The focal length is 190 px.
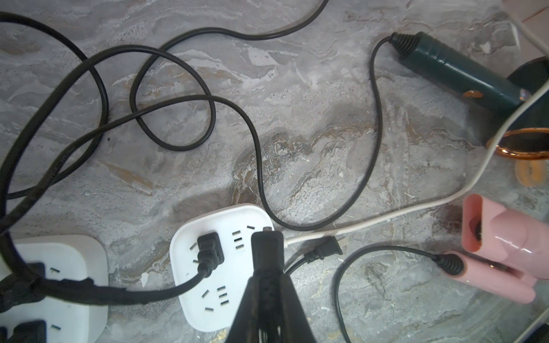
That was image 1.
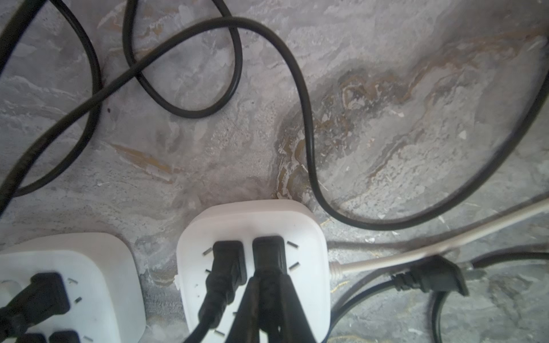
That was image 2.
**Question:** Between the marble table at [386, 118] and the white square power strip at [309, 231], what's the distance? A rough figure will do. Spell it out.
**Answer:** Nine centimetres.

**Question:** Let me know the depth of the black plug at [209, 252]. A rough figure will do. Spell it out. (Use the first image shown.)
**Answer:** Sixteen centimetres.

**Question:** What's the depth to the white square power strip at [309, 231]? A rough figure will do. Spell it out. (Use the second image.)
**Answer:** Twelve centimetres.

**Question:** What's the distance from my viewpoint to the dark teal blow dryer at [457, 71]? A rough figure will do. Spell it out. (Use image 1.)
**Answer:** Twenty-four centimetres.

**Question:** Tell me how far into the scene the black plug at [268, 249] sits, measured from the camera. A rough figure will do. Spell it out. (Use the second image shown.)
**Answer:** Eleven centimetres.

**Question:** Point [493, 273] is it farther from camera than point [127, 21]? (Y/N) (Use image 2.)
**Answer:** Y.

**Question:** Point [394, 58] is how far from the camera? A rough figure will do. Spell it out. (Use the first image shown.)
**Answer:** Twenty-six centimetres.

